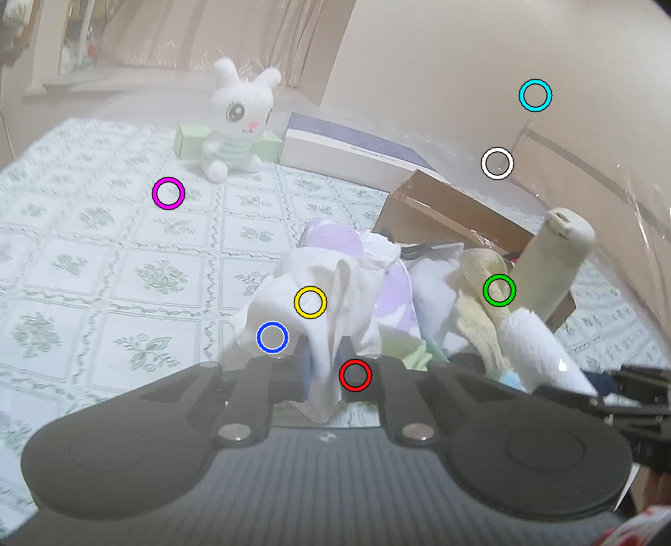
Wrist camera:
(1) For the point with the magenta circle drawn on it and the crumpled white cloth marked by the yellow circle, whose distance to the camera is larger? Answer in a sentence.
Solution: That would be the point with the magenta circle drawn on it.
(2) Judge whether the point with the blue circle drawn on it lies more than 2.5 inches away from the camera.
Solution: Yes.
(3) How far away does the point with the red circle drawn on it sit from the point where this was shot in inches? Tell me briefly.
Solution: 3.8 inches or so.
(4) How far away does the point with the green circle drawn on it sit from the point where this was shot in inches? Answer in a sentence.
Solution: It's about 10.7 inches away.
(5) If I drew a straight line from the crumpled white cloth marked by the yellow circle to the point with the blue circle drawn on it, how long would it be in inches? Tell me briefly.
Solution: Close to 1.0 inches.
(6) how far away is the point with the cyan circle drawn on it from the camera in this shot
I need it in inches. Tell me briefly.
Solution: About 53.8 inches from the camera.
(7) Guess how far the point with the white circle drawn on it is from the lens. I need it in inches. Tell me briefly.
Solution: Depth: 64.9 inches.
